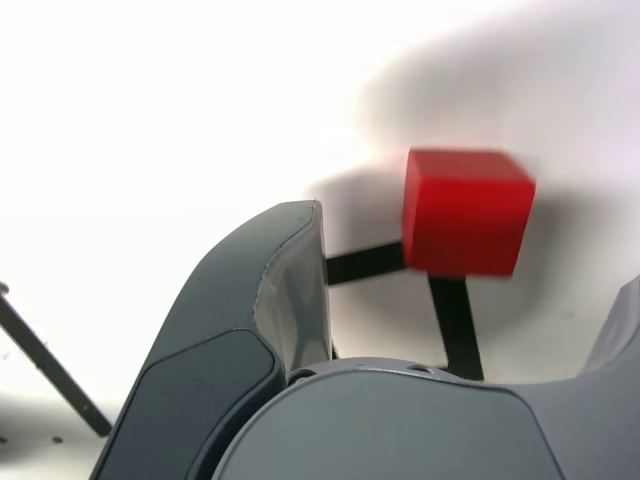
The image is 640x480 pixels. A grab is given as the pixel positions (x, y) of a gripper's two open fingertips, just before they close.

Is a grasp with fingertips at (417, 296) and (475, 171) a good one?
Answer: No

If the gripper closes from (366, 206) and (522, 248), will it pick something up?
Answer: Yes

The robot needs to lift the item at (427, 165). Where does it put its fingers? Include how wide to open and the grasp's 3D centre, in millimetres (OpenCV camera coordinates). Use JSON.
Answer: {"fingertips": [[353, 167], [554, 216]], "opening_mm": 89, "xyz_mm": [59, -21, 168]}

